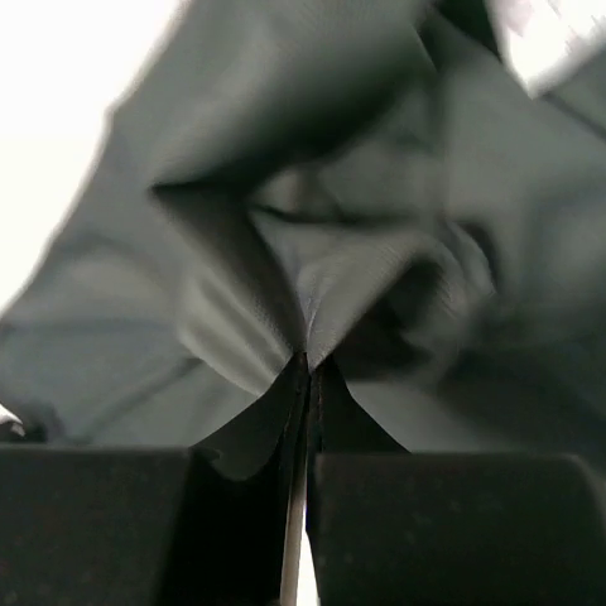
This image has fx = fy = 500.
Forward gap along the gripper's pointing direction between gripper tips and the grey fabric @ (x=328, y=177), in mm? Looking down the gripper's axis, the fingertips are behind the grey fabric @ (x=328, y=177) by 68 millimetres.
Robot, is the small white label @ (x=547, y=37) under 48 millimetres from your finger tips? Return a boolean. False
